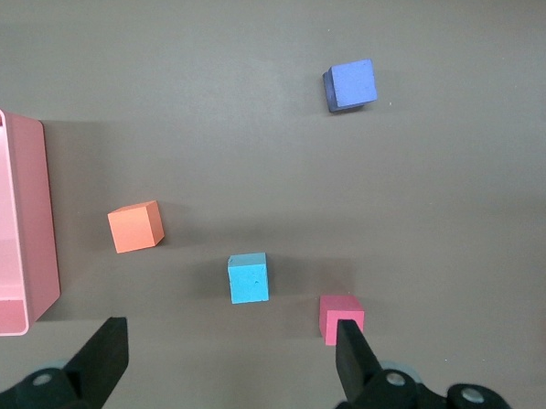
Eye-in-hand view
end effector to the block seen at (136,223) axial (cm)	36.3
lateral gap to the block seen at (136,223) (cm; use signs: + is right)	-16.8
